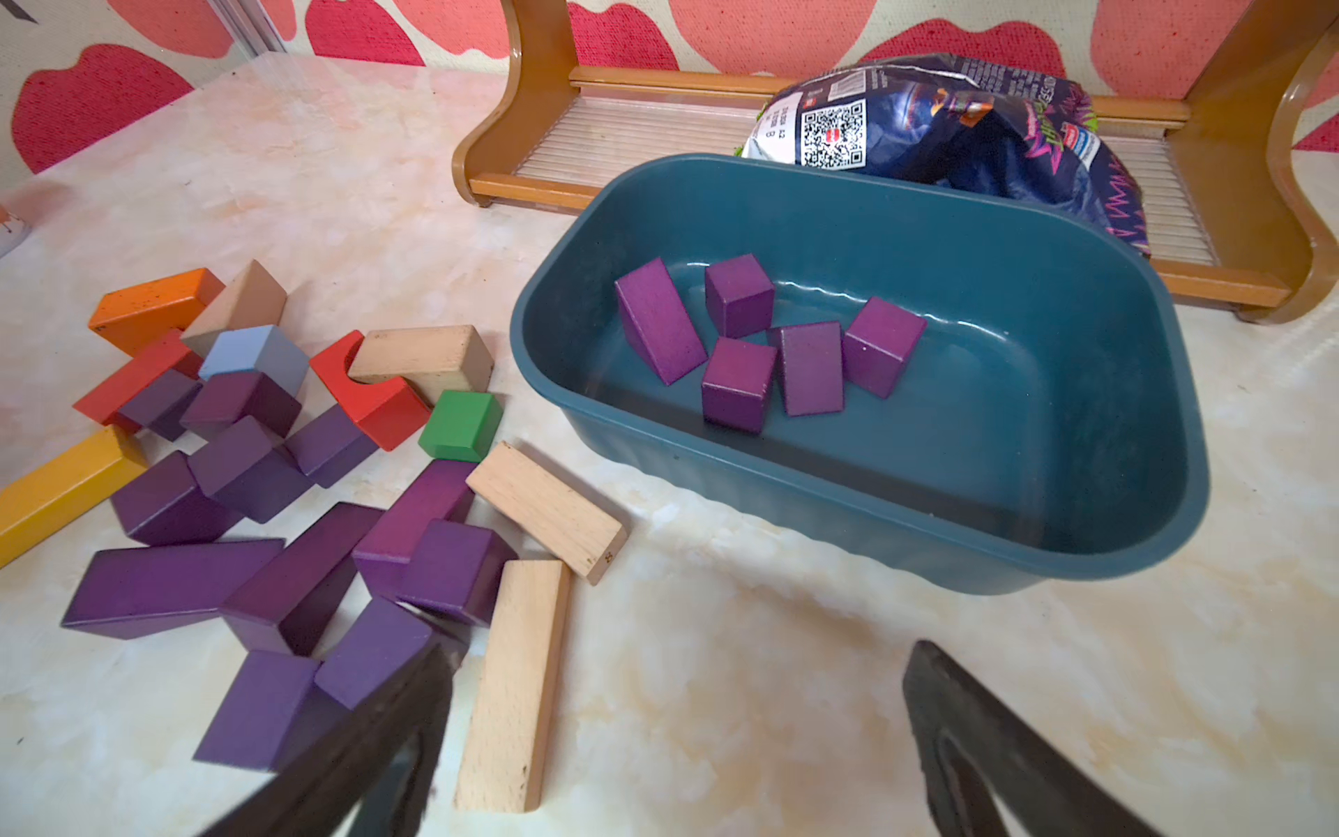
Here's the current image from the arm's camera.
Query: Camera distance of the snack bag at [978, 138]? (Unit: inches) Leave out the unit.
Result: 9.2
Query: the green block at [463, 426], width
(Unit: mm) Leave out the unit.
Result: 33
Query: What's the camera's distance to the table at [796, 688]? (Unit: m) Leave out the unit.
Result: 0.173
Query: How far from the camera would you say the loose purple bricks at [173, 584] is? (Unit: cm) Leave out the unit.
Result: 19.7
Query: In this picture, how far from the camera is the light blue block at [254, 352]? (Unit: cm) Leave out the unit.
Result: 25.2
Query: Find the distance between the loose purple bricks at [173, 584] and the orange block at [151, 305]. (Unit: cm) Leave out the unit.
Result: 18.2
